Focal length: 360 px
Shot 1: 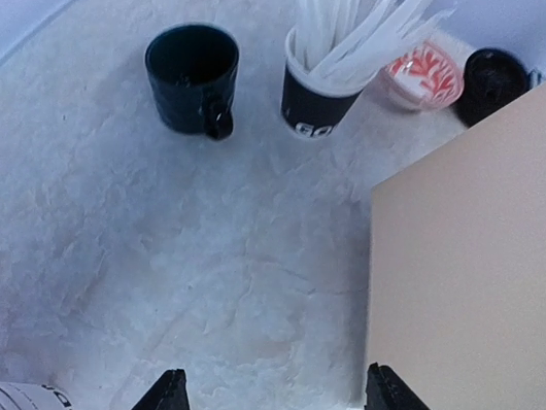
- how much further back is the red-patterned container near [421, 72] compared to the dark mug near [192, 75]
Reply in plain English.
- Something like 6.0 cm.
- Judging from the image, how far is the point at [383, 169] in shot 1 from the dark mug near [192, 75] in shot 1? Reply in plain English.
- approx 23.6 cm
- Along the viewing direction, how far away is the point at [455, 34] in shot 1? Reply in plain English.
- About 59.2 cm from the camera.
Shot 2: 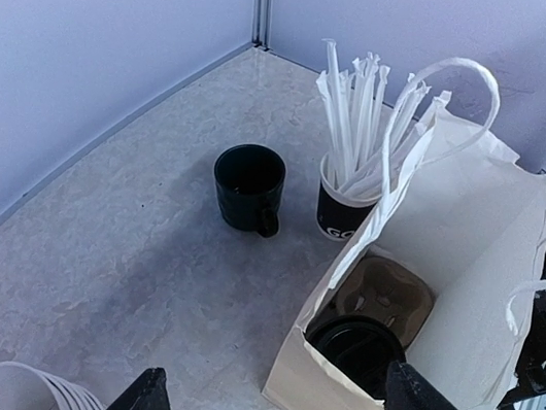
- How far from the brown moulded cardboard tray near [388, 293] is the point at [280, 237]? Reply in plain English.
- It's about 16.3 cm.
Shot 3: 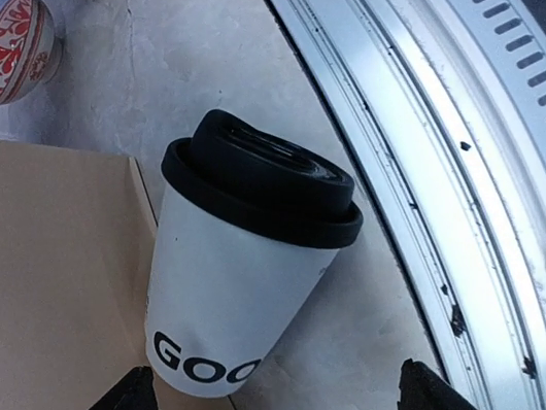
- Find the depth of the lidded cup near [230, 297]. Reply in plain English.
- It's about 13.8 cm away.
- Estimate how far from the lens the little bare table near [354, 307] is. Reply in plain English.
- I'd estimate 18.7 cm.
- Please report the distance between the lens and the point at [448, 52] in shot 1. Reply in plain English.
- Somewhere near 50.5 cm.
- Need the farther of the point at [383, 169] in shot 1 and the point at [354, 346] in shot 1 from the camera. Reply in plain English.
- The point at [383, 169] in shot 1 sits farther back.
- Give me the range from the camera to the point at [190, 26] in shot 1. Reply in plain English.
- Maybe 33.1 cm.
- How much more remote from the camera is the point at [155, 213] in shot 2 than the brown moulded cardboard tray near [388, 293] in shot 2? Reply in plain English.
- It's 7.3 cm farther away.
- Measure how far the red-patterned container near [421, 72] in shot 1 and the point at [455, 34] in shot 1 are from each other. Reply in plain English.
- The distance is about 26.9 cm.
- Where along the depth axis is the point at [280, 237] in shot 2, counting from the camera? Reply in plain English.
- It's about 49.5 cm away.
